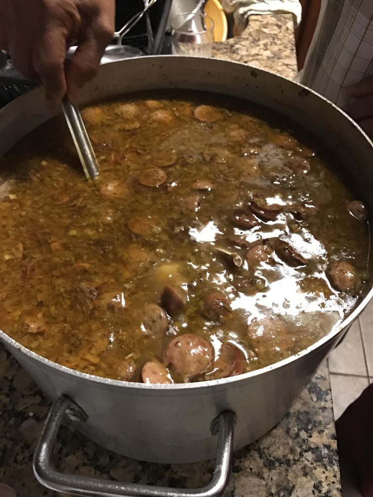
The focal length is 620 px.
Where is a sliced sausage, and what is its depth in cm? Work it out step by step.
Location: (188, 355)
Opposite edges: (163, 353), (213, 358)
Apparent span = sqrt((213 - 163)^2 + (358 - 353)^2) = 50 px
Real span: about 3.8 cm
Depth = focal length * real span / apparent span = 620 * 3.8 / 50 = 47.1 cm
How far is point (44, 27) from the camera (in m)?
0.508
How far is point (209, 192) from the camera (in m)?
0.596
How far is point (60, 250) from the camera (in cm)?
55.2
